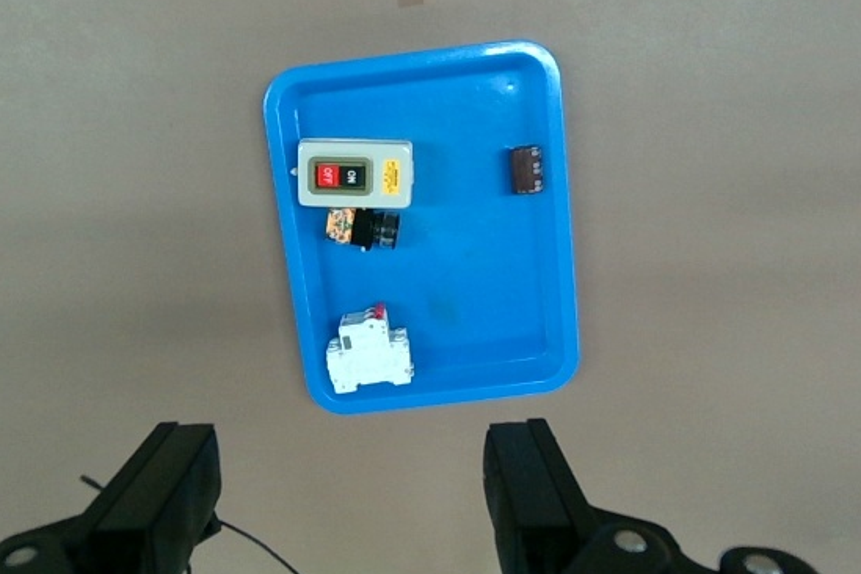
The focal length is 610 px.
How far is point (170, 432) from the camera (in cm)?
19.8
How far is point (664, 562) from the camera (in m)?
0.124
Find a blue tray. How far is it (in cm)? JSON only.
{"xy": [474, 279], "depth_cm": 59.8}
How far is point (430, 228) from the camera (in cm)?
58.8
